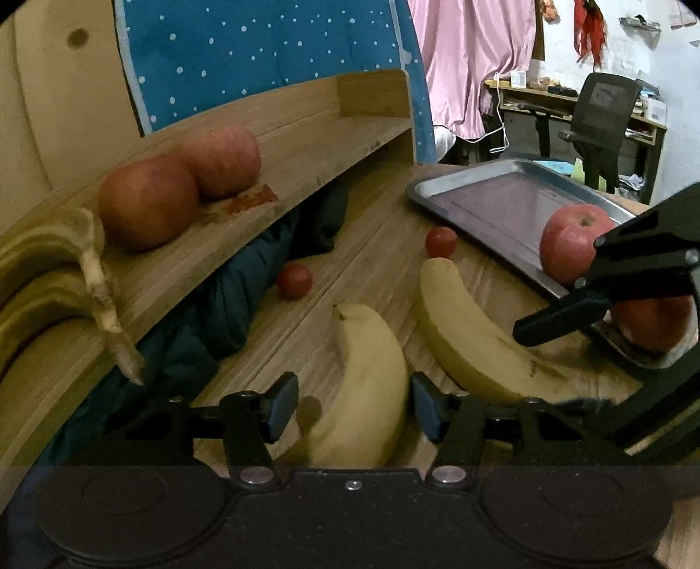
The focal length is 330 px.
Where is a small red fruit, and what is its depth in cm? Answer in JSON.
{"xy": [441, 241], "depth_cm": 23.6}
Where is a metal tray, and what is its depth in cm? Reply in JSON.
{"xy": [502, 202], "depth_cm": 30.6}
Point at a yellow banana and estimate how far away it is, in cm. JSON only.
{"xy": [477, 354], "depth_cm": 14.5}
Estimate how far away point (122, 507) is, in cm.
3.9
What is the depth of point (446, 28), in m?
1.50
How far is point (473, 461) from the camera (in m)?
0.06
